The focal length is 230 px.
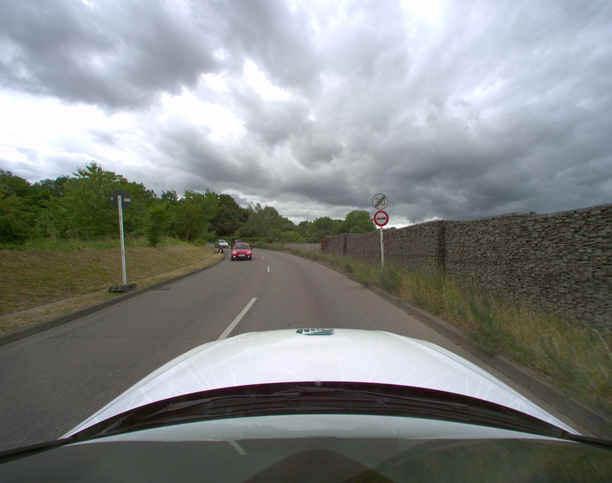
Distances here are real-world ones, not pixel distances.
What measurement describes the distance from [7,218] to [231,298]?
777 centimetres

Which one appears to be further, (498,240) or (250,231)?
(250,231)

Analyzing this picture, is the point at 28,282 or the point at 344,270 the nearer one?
the point at 28,282

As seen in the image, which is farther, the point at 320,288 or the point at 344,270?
the point at 344,270

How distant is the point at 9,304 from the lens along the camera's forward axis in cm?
551

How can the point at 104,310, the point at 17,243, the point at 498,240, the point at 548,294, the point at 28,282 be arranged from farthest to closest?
the point at 17,243
the point at 28,282
the point at 104,310
the point at 498,240
the point at 548,294

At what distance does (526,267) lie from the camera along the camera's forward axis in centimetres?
396

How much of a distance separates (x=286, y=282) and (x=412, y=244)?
4764mm

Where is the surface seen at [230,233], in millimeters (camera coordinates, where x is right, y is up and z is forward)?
(-19880, 2077, 61775)

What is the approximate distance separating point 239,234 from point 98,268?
50683 millimetres

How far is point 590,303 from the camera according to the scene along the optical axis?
9.94 feet

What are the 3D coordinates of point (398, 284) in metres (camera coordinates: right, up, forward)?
(2.39, -1.09, 5.91)

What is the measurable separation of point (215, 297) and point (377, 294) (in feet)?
15.4

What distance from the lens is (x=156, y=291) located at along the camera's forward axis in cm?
785

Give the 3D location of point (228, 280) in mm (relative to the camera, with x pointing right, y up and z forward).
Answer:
(-3279, -1625, 9919)

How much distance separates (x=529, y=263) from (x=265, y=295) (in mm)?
6022

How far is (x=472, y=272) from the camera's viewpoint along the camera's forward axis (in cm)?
544

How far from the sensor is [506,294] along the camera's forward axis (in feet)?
14.0

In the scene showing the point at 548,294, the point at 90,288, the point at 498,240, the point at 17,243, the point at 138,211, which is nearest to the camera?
the point at 548,294

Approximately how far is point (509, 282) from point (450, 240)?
2140mm

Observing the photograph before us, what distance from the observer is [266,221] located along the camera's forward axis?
60.1m

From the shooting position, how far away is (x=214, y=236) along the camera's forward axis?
64.5 m

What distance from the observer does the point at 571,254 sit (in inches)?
130
